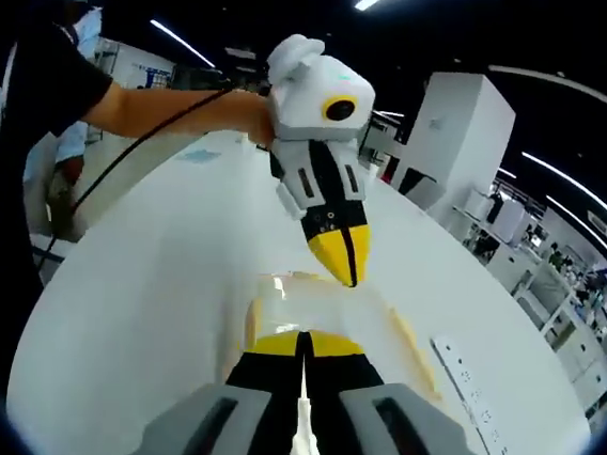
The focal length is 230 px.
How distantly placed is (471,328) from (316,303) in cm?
34.8

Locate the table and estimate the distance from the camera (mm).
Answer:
[152, 283], 235 mm

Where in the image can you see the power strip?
[470,392]

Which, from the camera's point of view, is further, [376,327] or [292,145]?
[376,327]

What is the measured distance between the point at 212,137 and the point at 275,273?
3.550 feet

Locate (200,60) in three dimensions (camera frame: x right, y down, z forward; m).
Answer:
(-2.984, -4.897, 4.691)

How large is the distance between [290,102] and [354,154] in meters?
0.081

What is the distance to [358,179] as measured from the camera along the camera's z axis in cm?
19.5

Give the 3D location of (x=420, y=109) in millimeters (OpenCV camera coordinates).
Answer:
(1870, -1909, 2903)

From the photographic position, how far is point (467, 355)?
26.8 cm

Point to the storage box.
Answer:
(317, 315)

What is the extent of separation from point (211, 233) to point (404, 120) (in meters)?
3.891

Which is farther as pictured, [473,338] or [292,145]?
[473,338]

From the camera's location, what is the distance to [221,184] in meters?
0.578

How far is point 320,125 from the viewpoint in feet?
0.532

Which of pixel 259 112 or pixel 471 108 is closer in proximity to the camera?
pixel 259 112

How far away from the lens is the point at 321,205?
0.177m

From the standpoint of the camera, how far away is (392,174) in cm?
347.3

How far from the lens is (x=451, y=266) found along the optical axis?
582 mm

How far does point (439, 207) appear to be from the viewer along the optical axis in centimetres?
251.8
